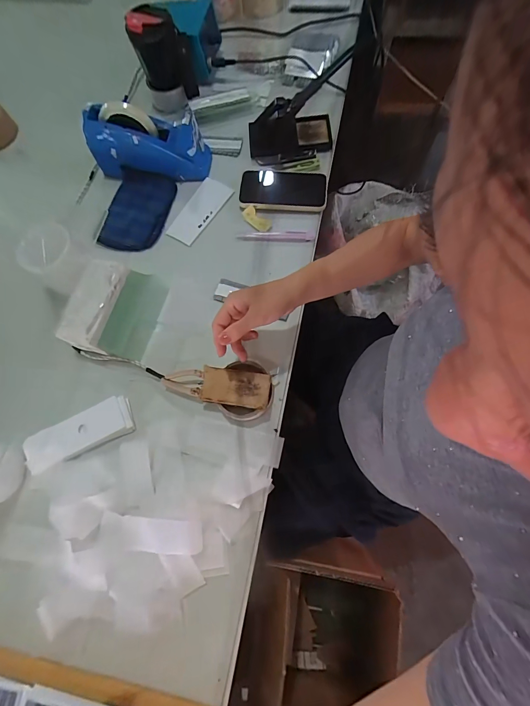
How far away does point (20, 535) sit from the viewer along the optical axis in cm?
47.5

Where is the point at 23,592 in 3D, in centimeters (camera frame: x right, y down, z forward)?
(-32.8, 32.5, 44.6)

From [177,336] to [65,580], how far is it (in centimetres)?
36.9

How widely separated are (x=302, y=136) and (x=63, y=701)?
93.7 cm

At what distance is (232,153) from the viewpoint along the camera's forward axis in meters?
0.677

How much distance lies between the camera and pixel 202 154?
2.052ft

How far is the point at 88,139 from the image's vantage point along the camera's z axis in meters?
0.596

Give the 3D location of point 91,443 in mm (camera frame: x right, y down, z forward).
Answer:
(-265, 138, 500)

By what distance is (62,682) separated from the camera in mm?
401

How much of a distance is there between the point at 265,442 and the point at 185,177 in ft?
1.729

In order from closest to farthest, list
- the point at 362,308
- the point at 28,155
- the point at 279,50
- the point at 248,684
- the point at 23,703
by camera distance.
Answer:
the point at 23,703, the point at 248,684, the point at 28,155, the point at 279,50, the point at 362,308

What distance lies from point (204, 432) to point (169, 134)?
52.3 cm

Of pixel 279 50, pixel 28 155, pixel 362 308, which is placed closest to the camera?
pixel 28 155

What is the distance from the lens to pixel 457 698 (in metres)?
0.197

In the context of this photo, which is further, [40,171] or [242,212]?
[40,171]

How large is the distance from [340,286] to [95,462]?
449 mm

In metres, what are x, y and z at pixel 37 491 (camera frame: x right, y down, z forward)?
(-0.337, 0.205, 0.488)

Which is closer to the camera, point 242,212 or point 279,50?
point 242,212

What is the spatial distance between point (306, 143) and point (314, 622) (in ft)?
3.667

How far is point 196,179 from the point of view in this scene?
65.7cm

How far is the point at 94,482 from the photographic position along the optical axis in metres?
0.484

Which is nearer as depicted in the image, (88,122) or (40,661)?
(40,661)

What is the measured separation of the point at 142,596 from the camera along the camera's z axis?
16.72 inches
